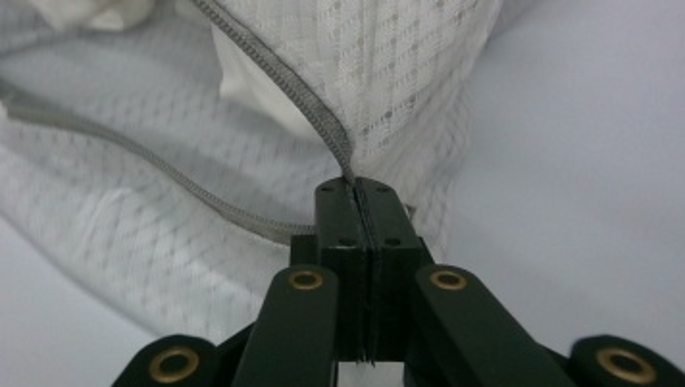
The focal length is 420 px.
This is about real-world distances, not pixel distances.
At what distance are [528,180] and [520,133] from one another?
22 millimetres

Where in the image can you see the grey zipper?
(274,74)

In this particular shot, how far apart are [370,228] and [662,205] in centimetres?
14.4

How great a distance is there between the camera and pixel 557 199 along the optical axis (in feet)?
0.556

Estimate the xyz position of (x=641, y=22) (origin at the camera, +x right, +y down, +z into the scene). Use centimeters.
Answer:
(14.7, -8.5, 21.3)

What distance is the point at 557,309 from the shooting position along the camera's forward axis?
151mm

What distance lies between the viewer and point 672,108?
0.188 m

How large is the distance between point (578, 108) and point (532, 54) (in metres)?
0.035

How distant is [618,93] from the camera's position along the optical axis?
19.2 cm

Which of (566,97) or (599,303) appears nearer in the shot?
(599,303)

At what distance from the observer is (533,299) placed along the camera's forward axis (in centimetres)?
15.3

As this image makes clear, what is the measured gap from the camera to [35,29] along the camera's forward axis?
0.178 m

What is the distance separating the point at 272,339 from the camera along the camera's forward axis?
0.182 feet

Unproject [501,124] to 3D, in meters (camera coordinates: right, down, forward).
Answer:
(0.068, -0.030, 0.185)

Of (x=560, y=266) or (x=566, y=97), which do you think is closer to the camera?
(x=560, y=266)

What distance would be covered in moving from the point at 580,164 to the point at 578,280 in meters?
0.049

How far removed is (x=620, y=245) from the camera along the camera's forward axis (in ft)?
0.529

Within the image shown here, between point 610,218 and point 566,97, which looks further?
point 566,97
